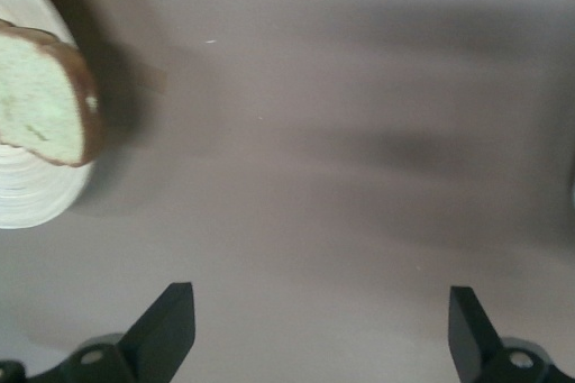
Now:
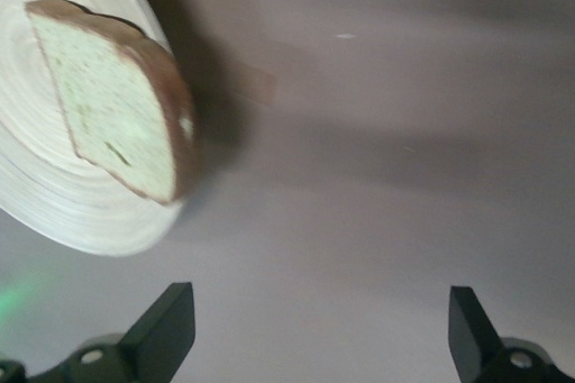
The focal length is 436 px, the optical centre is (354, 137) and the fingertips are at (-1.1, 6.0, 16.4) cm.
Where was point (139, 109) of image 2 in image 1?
[55, 92]
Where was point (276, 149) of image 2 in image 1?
[168, 126]
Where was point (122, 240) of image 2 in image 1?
[35, 213]
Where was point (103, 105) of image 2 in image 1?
[25, 93]
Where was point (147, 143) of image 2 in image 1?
[61, 118]
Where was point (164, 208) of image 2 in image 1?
[75, 172]
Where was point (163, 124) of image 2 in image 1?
[74, 100]
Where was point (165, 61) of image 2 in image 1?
[75, 55]
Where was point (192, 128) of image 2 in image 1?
[96, 103]
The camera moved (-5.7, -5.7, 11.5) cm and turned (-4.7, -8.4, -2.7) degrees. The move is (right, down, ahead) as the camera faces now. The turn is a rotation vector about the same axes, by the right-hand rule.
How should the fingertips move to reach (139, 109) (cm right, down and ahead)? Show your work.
Same point in image 1: (55, 92)
Lens distortion: small
Without the rotation = (55, 92) rotated by (4.7, 8.4, 2.7) degrees = (141, 49)
Shift in y = 49 - 109 = -60 px
Pixels from centre = 49 - 137 = -88 px
Depth = (focal length * move down - pixels from centre * move ahead) / shift = (436 * (-5.7) - (-88) * 11.5) / (-60) = (-2485.2 - (-1012)) / (-60) = -1473.2 / (-60) = 24.6 cm
Right of the camera = (x - centre x) * depth / focal length = (139 - 354) * 24.6 / 436 = -12.1 cm
Down from the camera = (y - centre y) * depth / focal length = (109 - 137) * 24.6 / 436 = -1.6 cm
From the fingertips = (right, down, depth) - fingertips = (-12.1, -1.6, 24.6) - (-1.1, 6.0, 16.4) = (-11.0, -7.6, 8.2) cm
Between the fingers? no
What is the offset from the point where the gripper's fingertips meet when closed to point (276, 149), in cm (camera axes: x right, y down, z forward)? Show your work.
Same point in image 1: (168, 126)
Lens distortion: small
Without the rotation = (168, 126) rotated by (4.7, 8.4, 2.7) degrees = (240, 85)
Shift in y = 85 - 149 = -64 px
Pixels from centre = 85 - 137 = -52 px
Depth = (focal length * move down - pixels from centre * move ahead) / shift = (436 * (-5.7) - (-52) * 11.5) / (-64) = (-2485.2 - (-598)) / (-64) = -1887.2 / (-64) = 29.5 cm
Right of the camera = (x - centre x) * depth / focal length = (276 - 354) * 29.5 / 436 = -5.3 cm
Down from the camera = (y - centre y) * depth / focal length = (149 - 137) * 29.5 / 436 = 0.8 cm
From the fingertips = (right, down, depth) - fingertips = (-5.3, 0.8, 29.5) - (-1.1, 6.0, 16.4) = (-4.2, -5.2, 13.1) cm
Between the fingers? no
